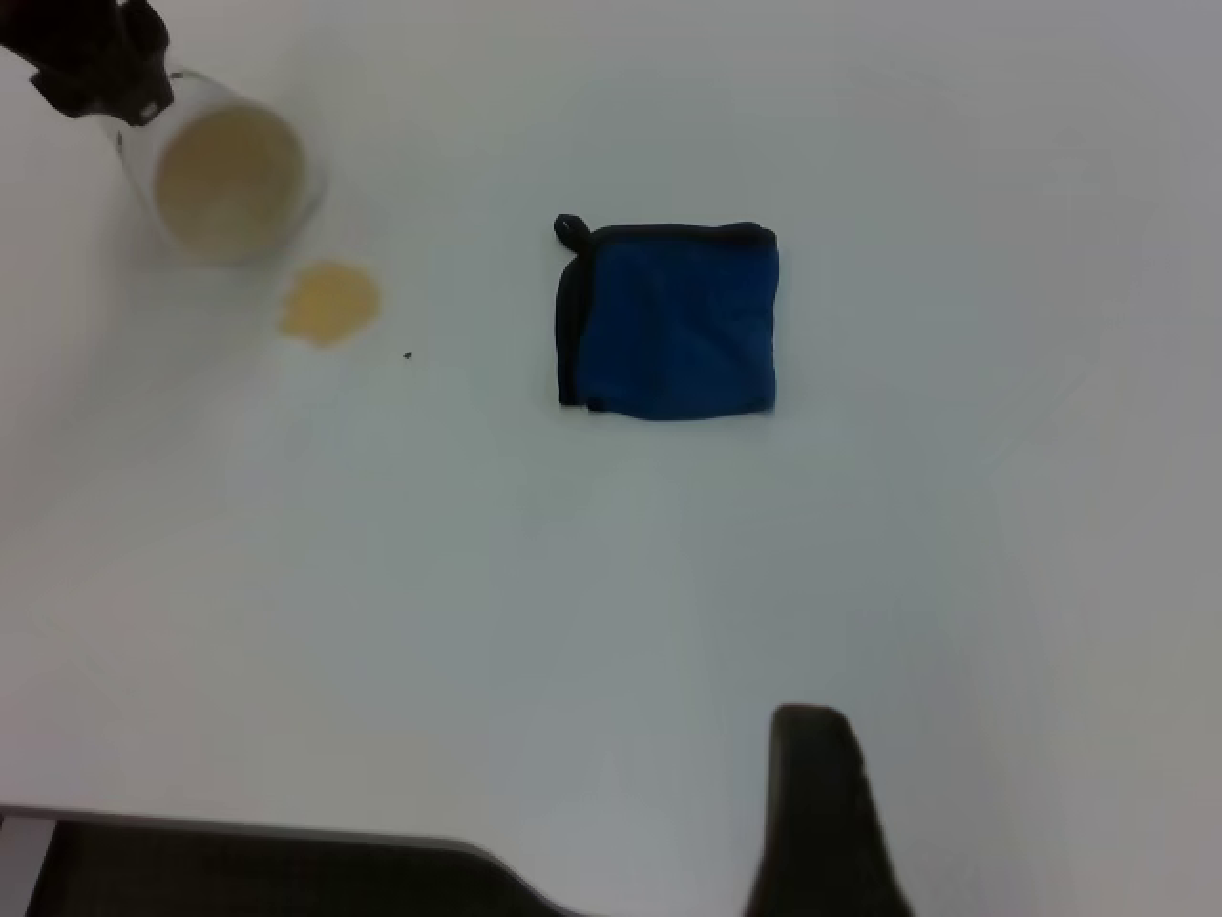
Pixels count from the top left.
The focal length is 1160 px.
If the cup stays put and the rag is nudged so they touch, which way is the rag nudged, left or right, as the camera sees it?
left
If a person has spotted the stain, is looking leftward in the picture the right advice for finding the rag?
no
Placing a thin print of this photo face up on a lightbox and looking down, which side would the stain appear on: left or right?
left
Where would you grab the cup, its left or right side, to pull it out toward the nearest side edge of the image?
left
